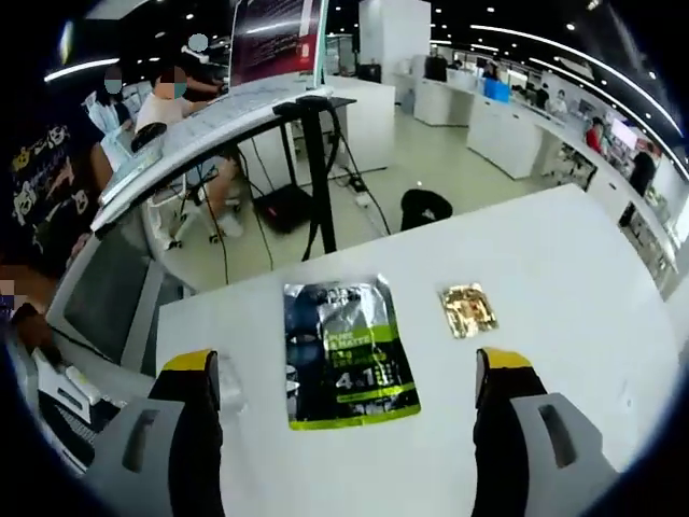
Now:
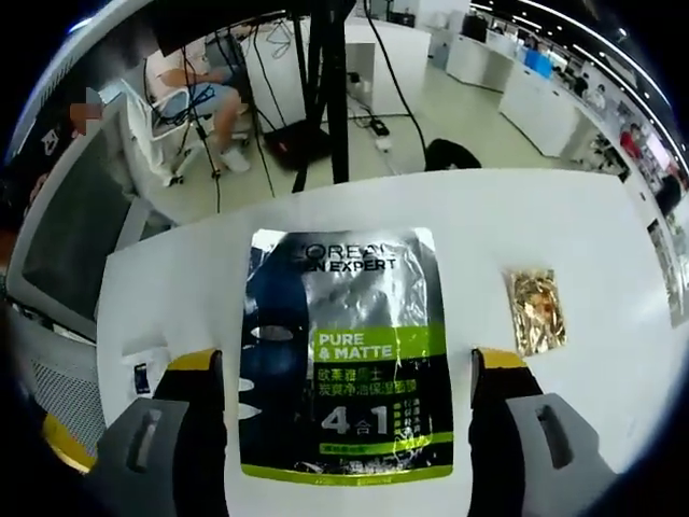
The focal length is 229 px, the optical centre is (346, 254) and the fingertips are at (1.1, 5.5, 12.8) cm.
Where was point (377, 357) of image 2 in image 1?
[361, 343]
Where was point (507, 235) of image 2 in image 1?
[440, 267]
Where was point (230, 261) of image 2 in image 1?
[271, 303]
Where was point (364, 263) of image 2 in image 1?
[349, 297]
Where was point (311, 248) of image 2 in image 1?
[319, 292]
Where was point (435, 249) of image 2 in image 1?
[388, 283]
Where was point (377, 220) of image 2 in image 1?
[356, 272]
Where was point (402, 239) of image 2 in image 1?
[369, 281]
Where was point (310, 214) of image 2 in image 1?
[315, 273]
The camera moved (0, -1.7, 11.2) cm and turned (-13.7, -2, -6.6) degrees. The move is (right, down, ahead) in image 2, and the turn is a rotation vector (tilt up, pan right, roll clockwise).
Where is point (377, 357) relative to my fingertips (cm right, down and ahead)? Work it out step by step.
Match in image 1: (361, 343)
Lens distortion: small
Without the rotation = (361, 343) rotated by (13.7, 2, 6.6) degrees = (361, 286)
Parallax in y = 286 - 357 = -71 px
Pixels from centre = 286 - 254 = 32 px
Depth = (focal length · move down - pixels from centre · move ahead) / parallax = (229 · (-1.7) - 32 · 11.2) / (-71) = (-389.3 - 358.4) / (-71) = -747.7 / (-71) = 10.5 cm
Right of the camera ≈ 1.5 cm
Down from the camera ≈ 5.1 cm
Offset = (right, down, depth) - fingertips = (1.5, 5.1, 10.5) - (1.1, 5.5, 12.8) = (0.4, -0.4, -2.3) cm
Would the fingertips close on that exact spot? yes
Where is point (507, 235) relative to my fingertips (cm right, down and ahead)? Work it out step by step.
Match in image 1: (440, 267)
Lens distortion: too large to triangulate
Estimated depth ≈ 14.6 cm
Right of the camera ≈ 12.6 cm
Down from the camera ≈ -1.5 cm
Offset = (right, down, depth) - fingertips = (12.6, -1.5, 14.6) - (1.1, 5.5, 12.8) = (11.5, -7.0, 1.8) cm
Would the fingertips close on that exact spot? no
